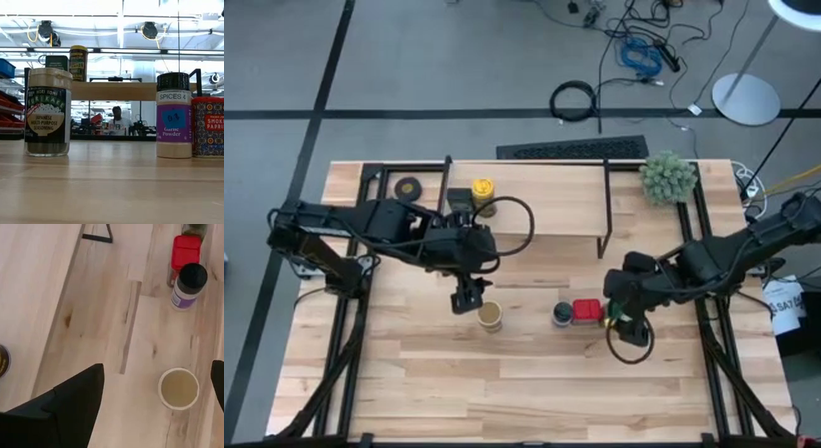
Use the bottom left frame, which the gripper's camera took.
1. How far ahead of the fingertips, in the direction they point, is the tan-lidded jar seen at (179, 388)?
It's 144 millimeters.
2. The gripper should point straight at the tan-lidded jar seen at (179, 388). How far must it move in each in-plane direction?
About 46 millimeters to the right and 107 millimeters down.
